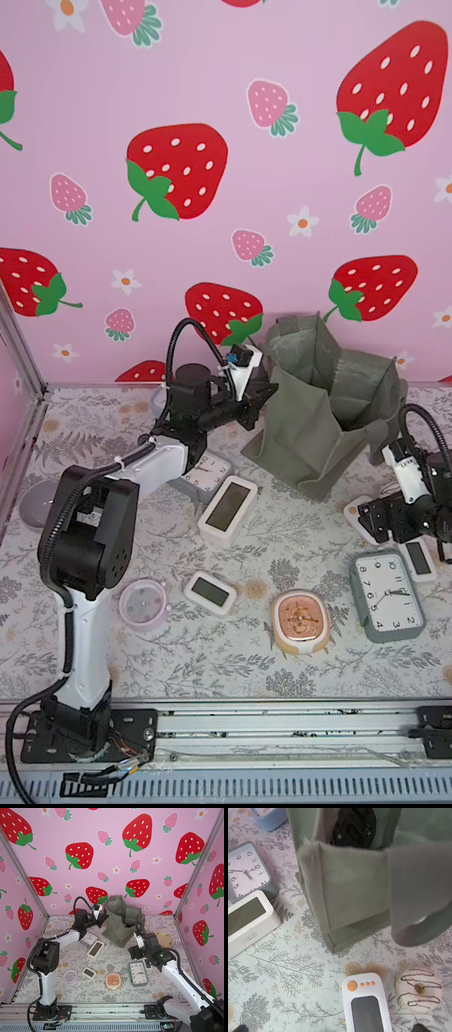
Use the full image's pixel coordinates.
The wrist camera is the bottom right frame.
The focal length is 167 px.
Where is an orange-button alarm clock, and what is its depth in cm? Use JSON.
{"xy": [367, 1011], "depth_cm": 25.5}
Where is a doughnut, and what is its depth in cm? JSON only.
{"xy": [419, 990], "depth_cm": 27.0}
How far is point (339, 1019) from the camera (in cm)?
28.7
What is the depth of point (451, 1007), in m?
0.280
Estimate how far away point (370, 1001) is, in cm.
25.9
